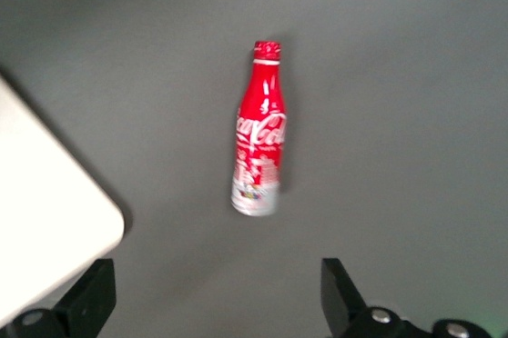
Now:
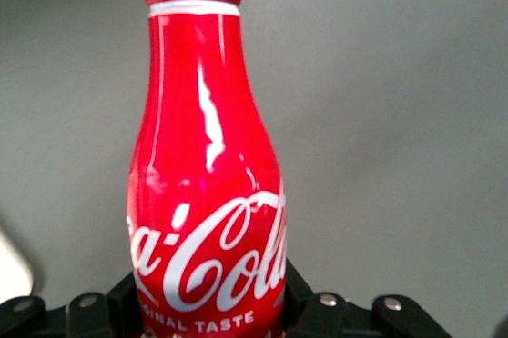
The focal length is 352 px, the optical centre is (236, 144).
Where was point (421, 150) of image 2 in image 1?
[479, 80]
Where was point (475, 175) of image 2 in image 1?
out of view
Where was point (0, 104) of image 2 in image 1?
[62, 89]
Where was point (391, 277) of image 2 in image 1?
[451, 211]
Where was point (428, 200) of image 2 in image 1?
[489, 131]
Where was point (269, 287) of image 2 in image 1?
moved
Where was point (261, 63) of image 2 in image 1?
[300, 12]
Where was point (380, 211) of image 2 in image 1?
[436, 147]
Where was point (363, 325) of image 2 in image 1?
on the gripper
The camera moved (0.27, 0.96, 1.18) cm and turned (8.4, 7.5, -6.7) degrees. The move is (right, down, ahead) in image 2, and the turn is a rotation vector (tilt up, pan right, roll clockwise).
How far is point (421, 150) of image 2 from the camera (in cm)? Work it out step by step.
Same point in image 1: (479, 80)
Lens distortion: small
Without the rotation = (479, 80) rotated by (-8.4, -7.5, 6.7) degrees = (417, 159)
Shift in y = 159 - 150 = 9 px, too small to triangulate
Depth by eye ≈ 41.7 cm
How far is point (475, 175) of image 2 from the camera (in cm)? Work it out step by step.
Same point in image 1: out of view, so can't triangulate
Depth by eye ≈ 43.1 cm
